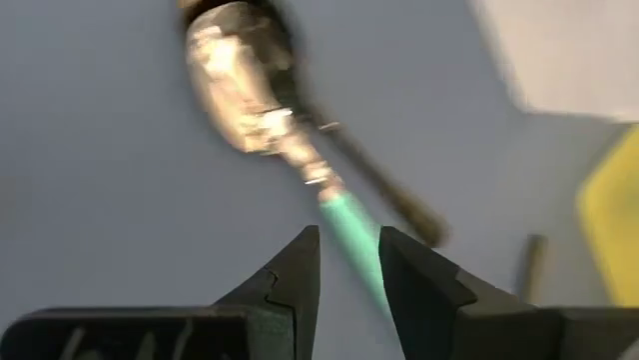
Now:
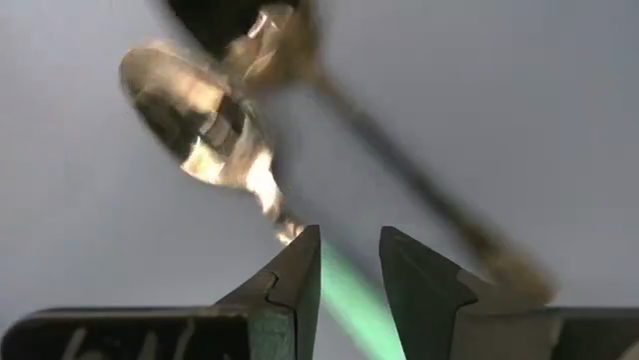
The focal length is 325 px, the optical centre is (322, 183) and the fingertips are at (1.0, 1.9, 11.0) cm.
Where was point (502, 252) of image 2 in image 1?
[418, 214]
